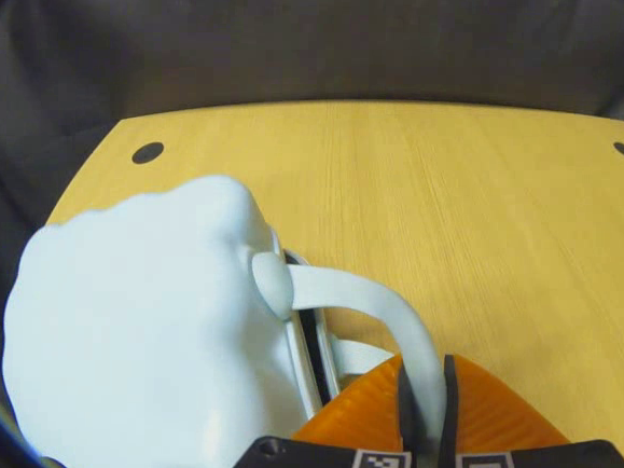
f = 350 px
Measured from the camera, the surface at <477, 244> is 0.33 m away.
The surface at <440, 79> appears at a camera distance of 0.50 m.
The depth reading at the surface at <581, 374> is 0.22 m.
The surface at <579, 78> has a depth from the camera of 0.44 m.
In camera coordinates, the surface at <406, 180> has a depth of 0.41 m.
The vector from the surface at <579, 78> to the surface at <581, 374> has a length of 0.60 m.
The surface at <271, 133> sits 0.50 m from the camera.
